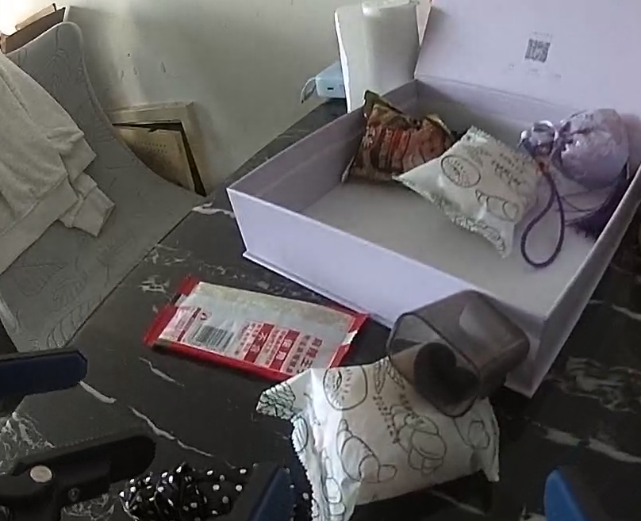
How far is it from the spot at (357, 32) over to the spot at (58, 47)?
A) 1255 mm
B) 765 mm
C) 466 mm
B) 765 mm
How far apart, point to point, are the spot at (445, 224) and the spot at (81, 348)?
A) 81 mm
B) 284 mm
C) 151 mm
B) 284 mm
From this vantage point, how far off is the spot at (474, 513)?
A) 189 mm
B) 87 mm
A) 189 mm
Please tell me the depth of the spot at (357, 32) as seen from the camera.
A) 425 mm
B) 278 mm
A) 425 mm
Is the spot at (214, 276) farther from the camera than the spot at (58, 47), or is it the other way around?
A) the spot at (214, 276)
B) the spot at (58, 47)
B) the spot at (58, 47)
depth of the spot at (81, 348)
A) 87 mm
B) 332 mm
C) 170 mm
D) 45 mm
B) 332 mm
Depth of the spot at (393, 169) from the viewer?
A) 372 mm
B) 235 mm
A) 372 mm
